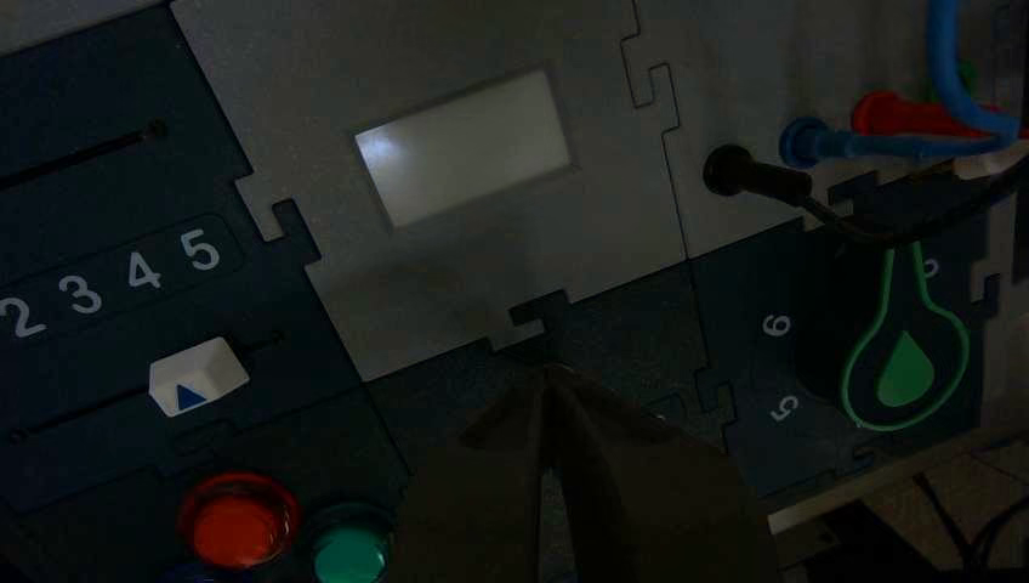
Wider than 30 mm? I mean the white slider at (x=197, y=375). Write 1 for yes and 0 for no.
0
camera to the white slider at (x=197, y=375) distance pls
about 4.7 in
